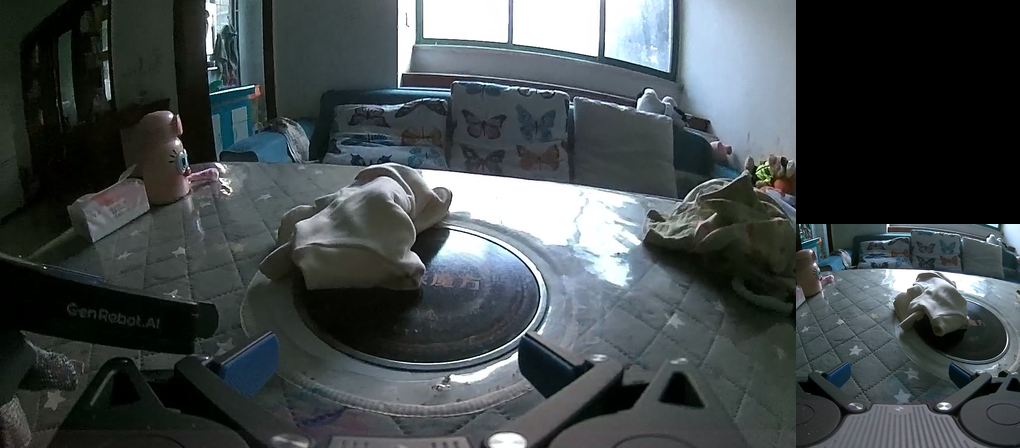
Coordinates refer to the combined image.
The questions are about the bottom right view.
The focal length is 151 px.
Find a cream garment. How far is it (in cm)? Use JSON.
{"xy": [932, 301], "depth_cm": 29.2}
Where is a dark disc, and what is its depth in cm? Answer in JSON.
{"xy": [977, 333], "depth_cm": 30.4}
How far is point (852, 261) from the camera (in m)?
1.631
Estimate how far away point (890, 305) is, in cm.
37.7
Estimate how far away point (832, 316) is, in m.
0.339
